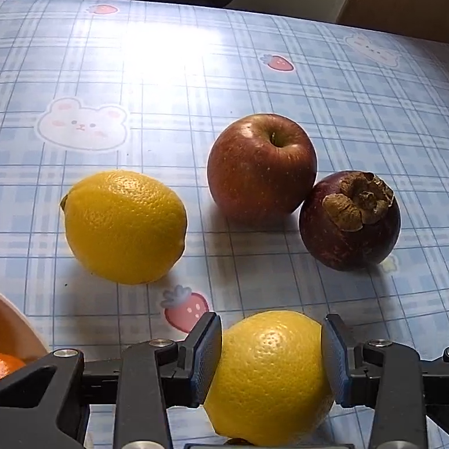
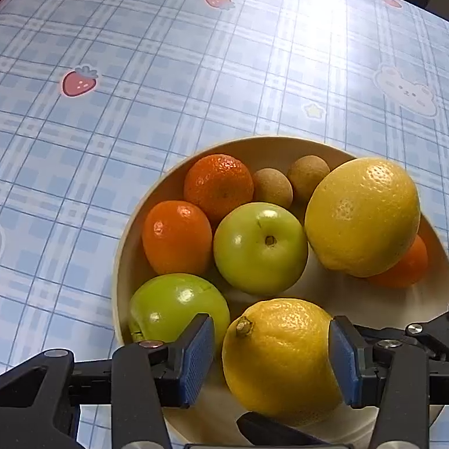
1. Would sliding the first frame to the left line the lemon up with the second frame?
No.
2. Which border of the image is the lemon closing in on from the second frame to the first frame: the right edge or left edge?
Left edge.
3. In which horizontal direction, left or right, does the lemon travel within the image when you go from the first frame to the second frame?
Right.
